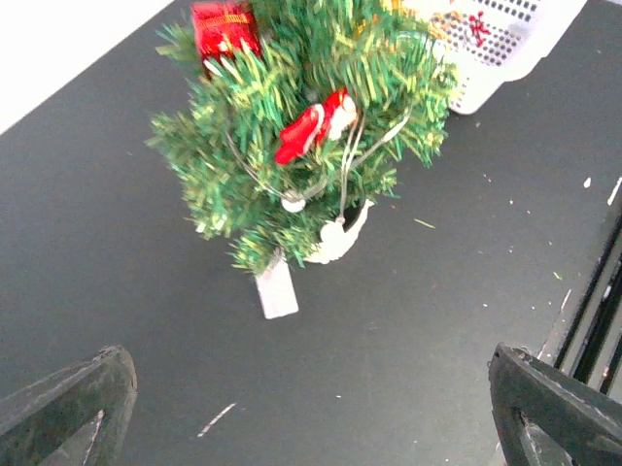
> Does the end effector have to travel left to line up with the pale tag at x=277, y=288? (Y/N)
Y.
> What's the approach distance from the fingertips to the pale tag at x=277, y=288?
9.9 in.
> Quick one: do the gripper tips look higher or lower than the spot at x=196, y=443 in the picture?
Higher.
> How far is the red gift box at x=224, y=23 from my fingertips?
7.6 in.
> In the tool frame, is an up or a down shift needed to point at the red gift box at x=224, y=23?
Up.
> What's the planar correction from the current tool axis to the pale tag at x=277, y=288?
Left 1.5 in, down 5.6 in.
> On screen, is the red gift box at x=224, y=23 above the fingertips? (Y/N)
Y.
